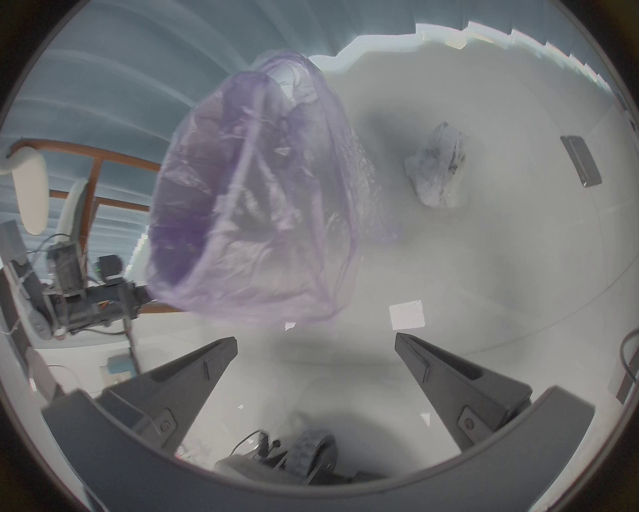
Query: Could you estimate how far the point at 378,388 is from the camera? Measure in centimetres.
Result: Somewhere near 24.8 cm.
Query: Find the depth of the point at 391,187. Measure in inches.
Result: Roughly 10.3 in.
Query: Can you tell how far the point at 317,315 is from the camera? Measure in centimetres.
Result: 30.8 cm.
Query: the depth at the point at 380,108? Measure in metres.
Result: I'd estimate 0.266 m.
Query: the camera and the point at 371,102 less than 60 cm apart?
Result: Yep
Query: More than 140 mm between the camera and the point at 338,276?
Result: Yep
